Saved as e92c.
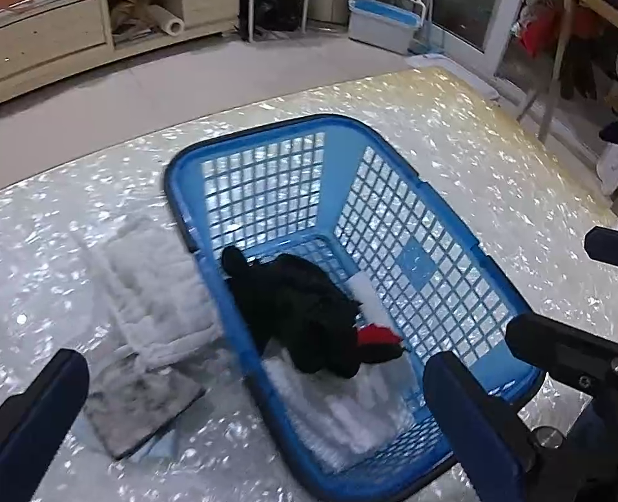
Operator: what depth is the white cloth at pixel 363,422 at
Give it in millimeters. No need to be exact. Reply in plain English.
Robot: It's about 257 millimeters away.
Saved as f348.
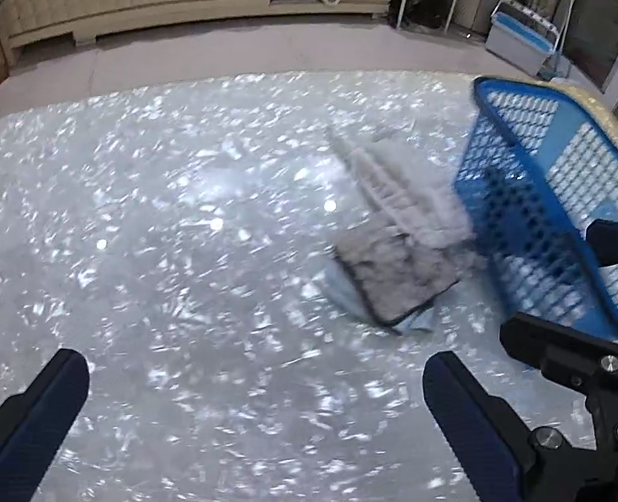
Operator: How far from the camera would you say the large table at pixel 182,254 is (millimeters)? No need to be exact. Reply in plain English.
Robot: It's about 335 millimeters away.
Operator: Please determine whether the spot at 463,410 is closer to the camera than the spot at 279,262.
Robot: yes
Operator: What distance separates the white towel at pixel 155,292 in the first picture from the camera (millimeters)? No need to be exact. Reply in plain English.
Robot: Roughly 328 millimeters from the viewpoint.
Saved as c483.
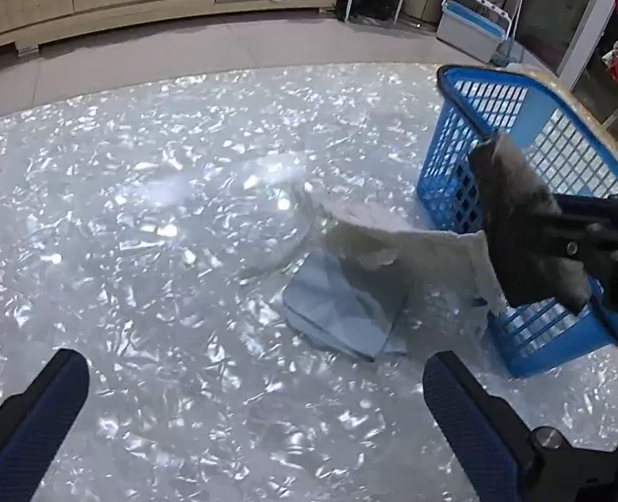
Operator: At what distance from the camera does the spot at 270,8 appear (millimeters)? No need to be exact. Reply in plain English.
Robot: 1501 millimeters, roughly.
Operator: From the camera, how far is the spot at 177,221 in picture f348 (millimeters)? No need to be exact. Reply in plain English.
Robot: The camera is 352 millimeters from the spot at 177,221 in picture f348.
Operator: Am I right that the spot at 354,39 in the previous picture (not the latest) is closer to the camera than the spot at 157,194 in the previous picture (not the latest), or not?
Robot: no
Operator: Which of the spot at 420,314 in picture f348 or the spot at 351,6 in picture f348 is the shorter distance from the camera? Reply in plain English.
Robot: The spot at 420,314 in picture f348, by the look of it.
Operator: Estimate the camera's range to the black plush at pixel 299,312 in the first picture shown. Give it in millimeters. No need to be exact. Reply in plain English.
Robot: Close to 287 millimeters.
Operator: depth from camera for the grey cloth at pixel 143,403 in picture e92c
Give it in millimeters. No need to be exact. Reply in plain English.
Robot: It's 280 millimeters away.
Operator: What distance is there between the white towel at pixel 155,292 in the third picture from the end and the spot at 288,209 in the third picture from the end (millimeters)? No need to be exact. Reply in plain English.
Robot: They're about 148 millimeters apart.
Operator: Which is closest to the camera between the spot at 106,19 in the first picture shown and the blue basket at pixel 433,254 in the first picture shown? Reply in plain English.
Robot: The blue basket at pixel 433,254 in the first picture shown is closer to the camera.
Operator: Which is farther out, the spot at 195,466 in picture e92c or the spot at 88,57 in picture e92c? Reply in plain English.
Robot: The spot at 88,57 in picture e92c is further.
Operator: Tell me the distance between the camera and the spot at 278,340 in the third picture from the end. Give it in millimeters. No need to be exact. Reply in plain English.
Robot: It's 290 millimeters away.
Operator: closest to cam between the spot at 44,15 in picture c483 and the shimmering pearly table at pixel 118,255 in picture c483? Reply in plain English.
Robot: It's the shimmering pearly table at pixel 118,255 in picture c483.
